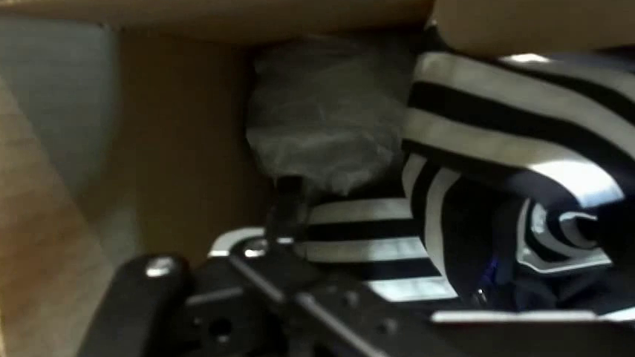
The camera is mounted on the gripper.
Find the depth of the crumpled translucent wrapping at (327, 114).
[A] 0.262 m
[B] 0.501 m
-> A
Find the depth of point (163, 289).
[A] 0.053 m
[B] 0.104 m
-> B
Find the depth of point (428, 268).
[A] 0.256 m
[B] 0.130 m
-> A
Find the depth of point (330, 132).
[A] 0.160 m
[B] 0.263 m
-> B
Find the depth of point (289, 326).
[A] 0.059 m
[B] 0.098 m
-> B
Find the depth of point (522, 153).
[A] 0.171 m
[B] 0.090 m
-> A
